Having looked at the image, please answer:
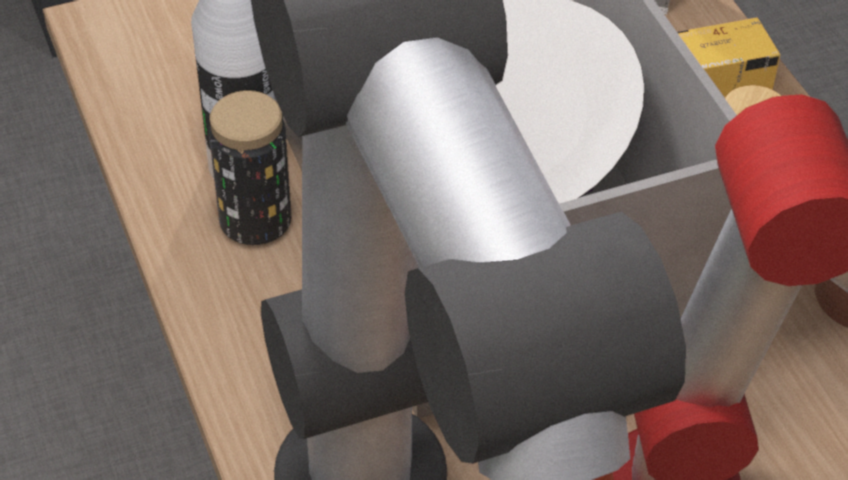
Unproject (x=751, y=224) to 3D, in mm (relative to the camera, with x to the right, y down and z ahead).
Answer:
(211, -10, 1078)

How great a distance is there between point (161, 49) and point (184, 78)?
0.172ft

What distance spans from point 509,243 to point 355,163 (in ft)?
0.512

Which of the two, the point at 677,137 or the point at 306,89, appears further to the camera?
the point at 677,137

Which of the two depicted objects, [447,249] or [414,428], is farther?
[414,428]

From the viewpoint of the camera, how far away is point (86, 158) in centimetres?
289.3

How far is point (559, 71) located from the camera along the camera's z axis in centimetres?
148.0

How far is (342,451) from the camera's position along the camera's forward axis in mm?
1281

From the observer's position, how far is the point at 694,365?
47.77 inches

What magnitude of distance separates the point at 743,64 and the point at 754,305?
540mm

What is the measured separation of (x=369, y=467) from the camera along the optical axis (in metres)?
1.296

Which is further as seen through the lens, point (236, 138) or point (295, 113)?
point (236, 138)

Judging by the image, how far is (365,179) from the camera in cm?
100.2

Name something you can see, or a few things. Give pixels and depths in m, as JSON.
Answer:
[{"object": "jar", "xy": [250, 167], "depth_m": 1.487}]

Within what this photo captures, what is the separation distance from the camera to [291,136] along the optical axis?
1.640 meters

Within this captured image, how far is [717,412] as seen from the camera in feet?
4.040

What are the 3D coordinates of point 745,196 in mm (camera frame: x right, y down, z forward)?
(210, -28, 1089)

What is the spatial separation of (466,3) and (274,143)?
604 millimetres
